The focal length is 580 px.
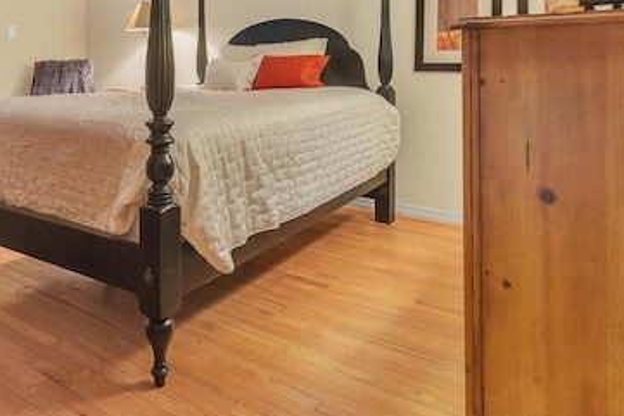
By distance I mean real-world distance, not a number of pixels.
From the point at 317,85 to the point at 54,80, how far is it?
2.55 meters

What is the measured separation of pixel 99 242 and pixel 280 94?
153cm

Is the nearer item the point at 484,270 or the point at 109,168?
the point at 484,270

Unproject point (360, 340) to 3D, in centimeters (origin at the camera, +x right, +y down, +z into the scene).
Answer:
(16, 48, 222)

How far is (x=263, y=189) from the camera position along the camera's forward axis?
2.26 m

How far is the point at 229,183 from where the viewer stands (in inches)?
81.3

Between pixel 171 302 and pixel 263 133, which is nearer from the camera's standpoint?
pixel 171 302

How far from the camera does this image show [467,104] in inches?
45.7

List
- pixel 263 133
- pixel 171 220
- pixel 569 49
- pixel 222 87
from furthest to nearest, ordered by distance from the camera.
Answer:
pixel 222 87
pixel 263 133
pixel 171 220
pixel 569 49

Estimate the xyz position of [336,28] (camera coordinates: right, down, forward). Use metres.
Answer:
(0.16, -1.26, 4.04)

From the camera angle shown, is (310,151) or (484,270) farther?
(310,151)

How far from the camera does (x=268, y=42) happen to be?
4157mm

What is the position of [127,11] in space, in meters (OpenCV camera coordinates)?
(-1.71, -1.82, 5.02)

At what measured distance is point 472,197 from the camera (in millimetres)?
1184

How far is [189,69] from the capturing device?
4716 mm

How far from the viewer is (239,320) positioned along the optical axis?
2329mm

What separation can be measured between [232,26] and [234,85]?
920 mm

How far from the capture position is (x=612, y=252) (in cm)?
108

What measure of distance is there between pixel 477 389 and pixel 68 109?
175cm

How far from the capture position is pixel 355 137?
316cm

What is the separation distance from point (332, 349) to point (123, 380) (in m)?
0.74

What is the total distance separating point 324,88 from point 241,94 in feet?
2.11

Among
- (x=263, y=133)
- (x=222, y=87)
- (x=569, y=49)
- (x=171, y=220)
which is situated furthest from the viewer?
(x=222, y=87)
